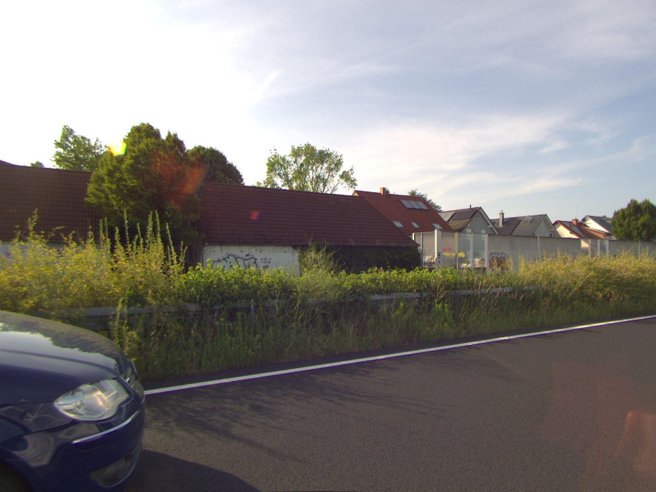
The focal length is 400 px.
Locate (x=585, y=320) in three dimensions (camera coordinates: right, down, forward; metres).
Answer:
(5.53, 1.55, 8.81)

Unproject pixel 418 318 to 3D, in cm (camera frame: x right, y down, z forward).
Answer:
(167, 129, 750)

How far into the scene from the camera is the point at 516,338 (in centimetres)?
708

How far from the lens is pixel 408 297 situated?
7970 millimetres

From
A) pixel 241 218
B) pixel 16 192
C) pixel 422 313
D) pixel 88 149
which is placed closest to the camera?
pixel 422 313

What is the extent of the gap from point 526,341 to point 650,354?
1.66m

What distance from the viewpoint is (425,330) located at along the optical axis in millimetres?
6947

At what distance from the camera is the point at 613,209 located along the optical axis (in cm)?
5839

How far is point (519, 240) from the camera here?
132ft

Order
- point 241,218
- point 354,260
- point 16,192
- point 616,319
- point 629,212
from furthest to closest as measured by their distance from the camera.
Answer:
1. point 629,212
2. point 354,260
3. point 241,218
4. point 16,192
5. point 616,319

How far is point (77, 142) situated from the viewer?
152 ft

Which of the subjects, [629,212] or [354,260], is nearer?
[354,260]

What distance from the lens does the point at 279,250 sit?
26619 millimetres

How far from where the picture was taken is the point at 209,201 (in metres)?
26.0

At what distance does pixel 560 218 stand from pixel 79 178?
236 feet

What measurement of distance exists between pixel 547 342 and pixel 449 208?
5254 centimetres

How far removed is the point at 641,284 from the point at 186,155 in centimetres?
2099

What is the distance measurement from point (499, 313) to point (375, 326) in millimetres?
3385

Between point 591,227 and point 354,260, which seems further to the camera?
point 591,227

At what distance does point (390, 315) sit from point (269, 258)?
65.0 ft

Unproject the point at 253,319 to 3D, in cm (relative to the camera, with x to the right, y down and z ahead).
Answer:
(-111, 104, 592)

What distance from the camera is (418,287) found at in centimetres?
822

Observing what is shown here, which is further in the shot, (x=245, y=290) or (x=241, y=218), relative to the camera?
(x=241, y=218)
